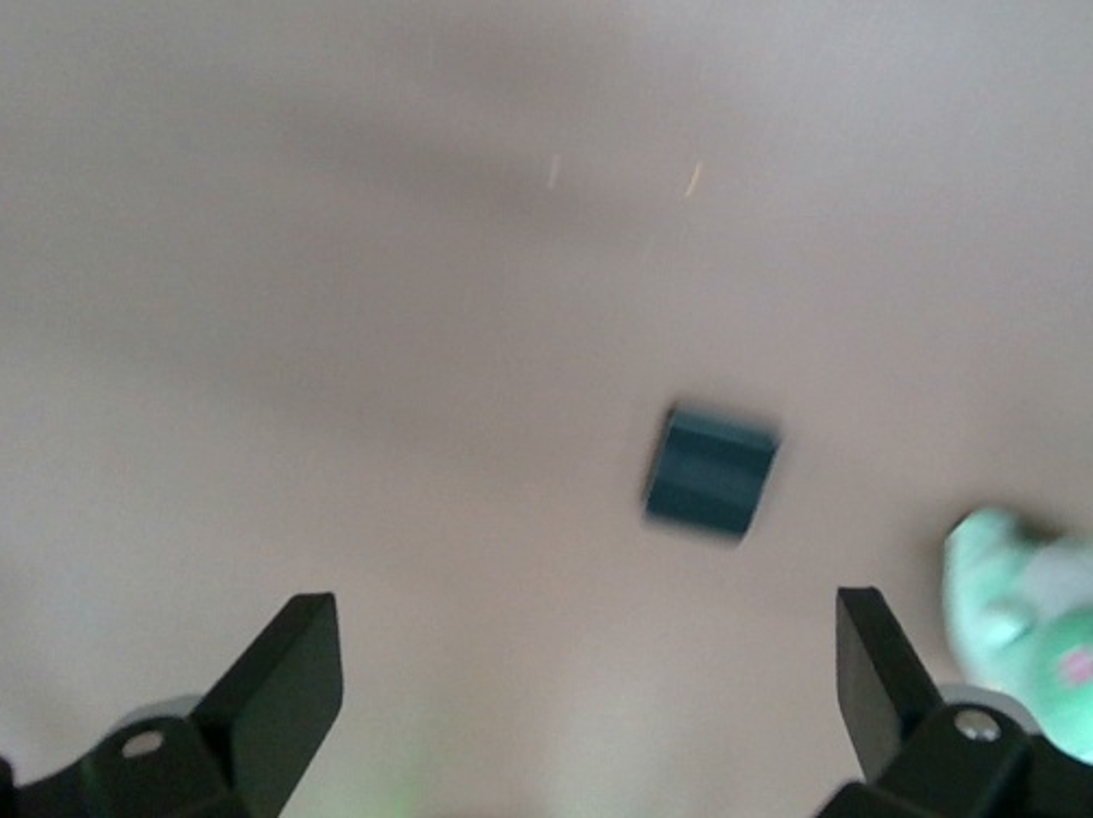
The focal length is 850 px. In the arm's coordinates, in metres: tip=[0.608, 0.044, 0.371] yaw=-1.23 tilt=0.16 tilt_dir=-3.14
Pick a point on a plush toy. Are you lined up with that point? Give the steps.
Plush toy: at (1054, 622)
Going straight down, the gripper lands at: (653, 234)
Offset right in the image ≈ 0.221 m
Offset up in the image ≈ -0.194 m
Image right, in the arm's axes = (cos(yaw), sin(yaw)) = (cos(-1.23), sin(-1.23)) = (0.334, -0.942)
Image up, in the arm's axes = (-sin(yaw), cos(yaw)) = (0.942, 0.334)
Move = offset right * image right + offset up * image up = 0.221 * (0.334, -0.942) + (-0.194) * (0.942, 0.334) = (-0.109, -0.273) m
New position = tip + move = (0.608, 0.044) + (-0.109, -0.273) = (0.499, -0.229) m
Length of the move = sqrt((-0.109)^2 + (-0.273)^2) = 0.294 m
Lined up (within 0.02 m)? 0.294 >= 0.02, so no
